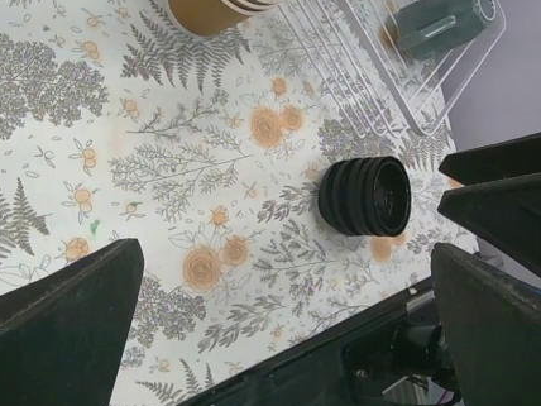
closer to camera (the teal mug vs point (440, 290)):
point (440, 290)
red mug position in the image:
Red mug not visible.
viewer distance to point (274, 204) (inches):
21.2
